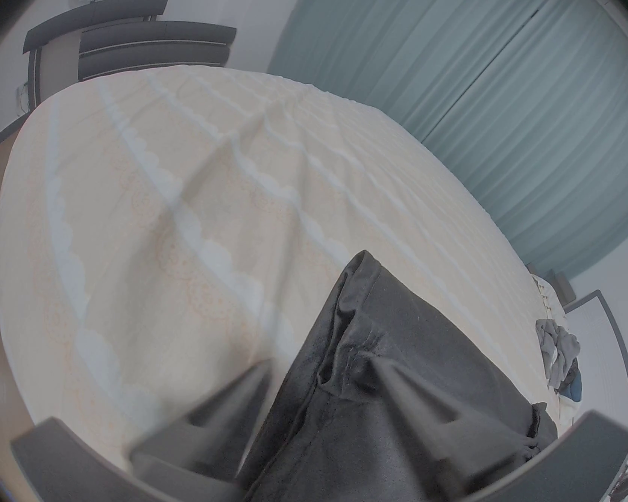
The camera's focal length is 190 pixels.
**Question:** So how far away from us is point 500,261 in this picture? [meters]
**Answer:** 0.431 meters.

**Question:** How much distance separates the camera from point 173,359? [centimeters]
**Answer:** 6.8 centimeters.

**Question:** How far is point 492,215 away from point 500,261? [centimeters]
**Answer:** 105.2 centimeters.

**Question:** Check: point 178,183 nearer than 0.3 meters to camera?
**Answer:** Yes.

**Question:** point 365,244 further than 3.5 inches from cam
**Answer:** Yes.

